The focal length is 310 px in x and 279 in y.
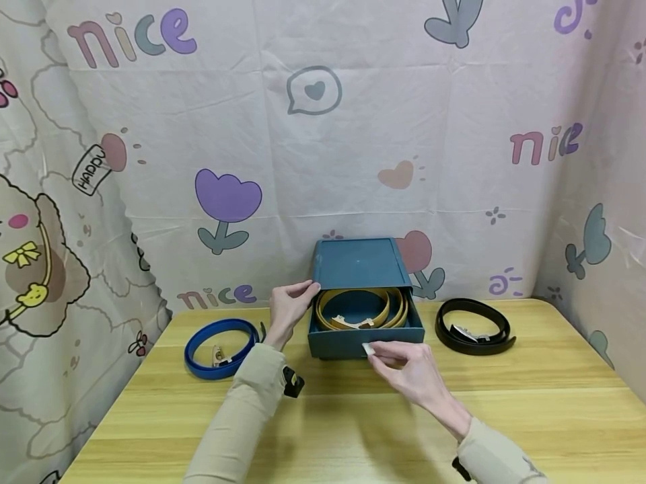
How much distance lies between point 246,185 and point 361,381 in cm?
51.8

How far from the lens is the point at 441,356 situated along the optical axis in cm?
67.8

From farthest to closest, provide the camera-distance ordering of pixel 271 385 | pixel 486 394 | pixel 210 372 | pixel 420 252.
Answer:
pixel 420 252
pixel 210 372
pixel 486 394
pixel 271 385

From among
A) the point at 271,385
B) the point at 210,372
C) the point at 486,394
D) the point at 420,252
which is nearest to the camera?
the point at 271,385

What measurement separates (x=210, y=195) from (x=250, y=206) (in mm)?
87

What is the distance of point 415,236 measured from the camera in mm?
748

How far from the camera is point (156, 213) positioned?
70.6 cm

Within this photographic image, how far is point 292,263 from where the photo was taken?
790 mm

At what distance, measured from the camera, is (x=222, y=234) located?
2.438 ft

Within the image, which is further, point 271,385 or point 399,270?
point 399,270

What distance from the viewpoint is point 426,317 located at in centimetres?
78.7

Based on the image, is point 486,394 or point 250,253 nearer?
point 486,394

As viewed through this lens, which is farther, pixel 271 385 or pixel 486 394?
pixel 486 394

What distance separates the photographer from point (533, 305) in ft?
2.61

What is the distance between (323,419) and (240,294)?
40.1 cm

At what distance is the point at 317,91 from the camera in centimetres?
58.5

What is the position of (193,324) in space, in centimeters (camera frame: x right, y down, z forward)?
(-32.3, 22.9, 79.8)

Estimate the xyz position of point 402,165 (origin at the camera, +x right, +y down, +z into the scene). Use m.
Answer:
(0.172, -0.184, 0.664)

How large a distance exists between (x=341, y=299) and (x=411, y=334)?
18.9 centimetres

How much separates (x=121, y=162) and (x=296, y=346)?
56.6cm

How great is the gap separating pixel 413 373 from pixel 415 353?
2.8cm

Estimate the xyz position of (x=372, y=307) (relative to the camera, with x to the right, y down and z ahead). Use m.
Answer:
(0.099, 0.146, 0.624)

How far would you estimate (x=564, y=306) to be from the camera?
2.637ft
